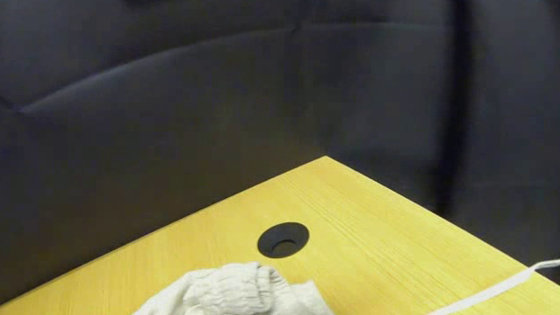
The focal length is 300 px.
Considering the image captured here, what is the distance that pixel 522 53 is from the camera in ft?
0.799

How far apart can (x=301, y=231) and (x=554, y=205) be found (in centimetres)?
36.9

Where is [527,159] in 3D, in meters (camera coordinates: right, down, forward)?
(0.337, -0.015, 0.288)

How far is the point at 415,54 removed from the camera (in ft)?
1.126

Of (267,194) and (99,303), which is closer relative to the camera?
(99,303)

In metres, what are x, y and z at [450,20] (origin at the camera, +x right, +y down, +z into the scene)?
(0.222, -0.231, 0.306)

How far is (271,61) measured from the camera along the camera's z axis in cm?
30.6

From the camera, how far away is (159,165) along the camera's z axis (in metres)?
0.300

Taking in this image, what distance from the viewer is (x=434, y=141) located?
15.26 inches

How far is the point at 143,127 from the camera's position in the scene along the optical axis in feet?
0.906

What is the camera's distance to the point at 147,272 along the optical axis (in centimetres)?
25.3

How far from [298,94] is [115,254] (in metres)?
0.315

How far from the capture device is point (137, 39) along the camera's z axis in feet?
0.763

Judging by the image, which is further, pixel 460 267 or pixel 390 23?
pixel 390 23

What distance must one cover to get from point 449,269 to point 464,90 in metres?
0.295

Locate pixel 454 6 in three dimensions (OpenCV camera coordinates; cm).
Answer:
(22.5, -25.3, 29.1)

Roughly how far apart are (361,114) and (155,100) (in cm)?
26.5

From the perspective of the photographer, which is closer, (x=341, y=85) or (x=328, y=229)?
(x=328, y=229)

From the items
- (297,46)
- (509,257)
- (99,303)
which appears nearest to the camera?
(509,257)

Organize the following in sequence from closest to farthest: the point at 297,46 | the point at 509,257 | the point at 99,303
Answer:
the point at 509,257, the point at 99,303, the point at 297,46

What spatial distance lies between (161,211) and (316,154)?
0.220 m

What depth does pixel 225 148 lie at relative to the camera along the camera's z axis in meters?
0.329

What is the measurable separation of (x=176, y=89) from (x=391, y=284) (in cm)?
28.0
